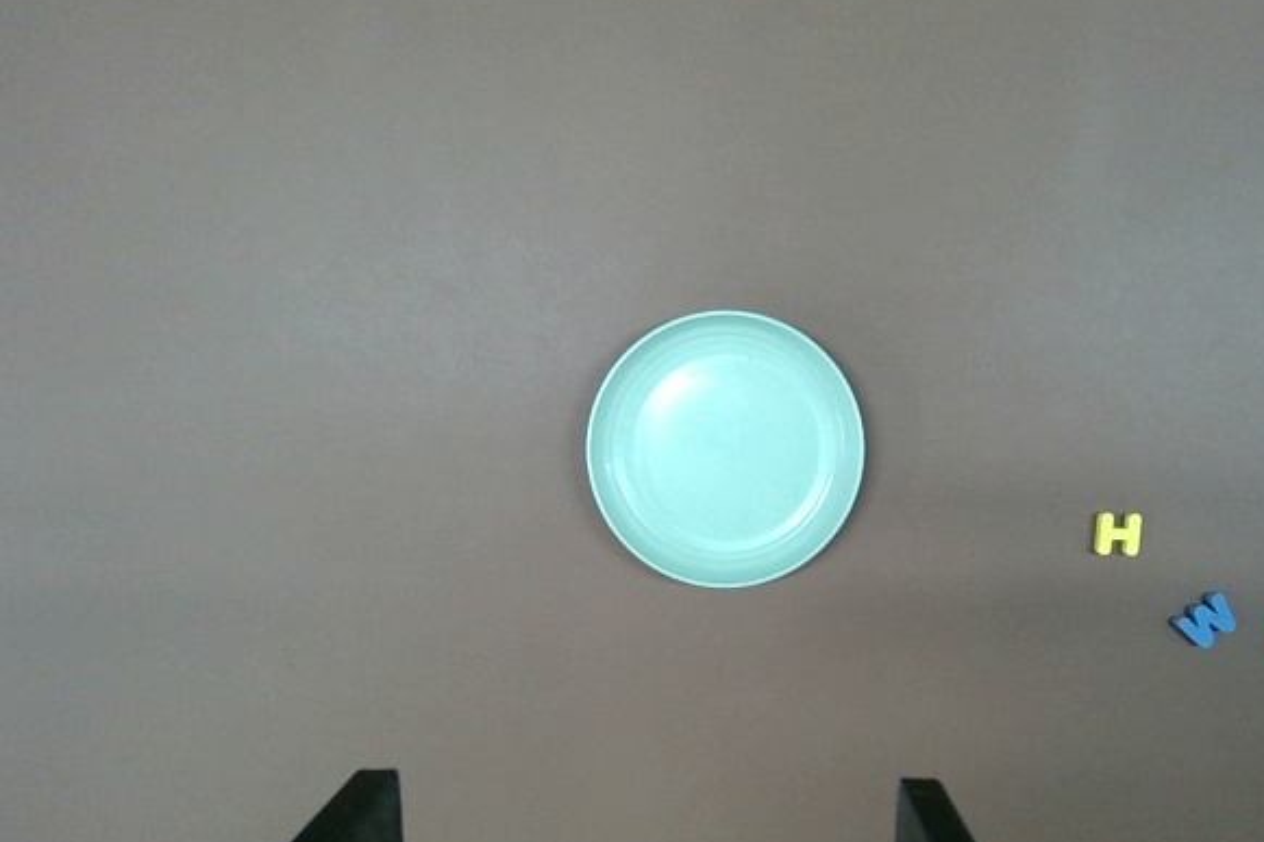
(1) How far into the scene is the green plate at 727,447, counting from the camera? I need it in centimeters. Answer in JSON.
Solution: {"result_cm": 62.4}
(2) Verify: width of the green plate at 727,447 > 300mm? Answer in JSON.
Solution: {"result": false}
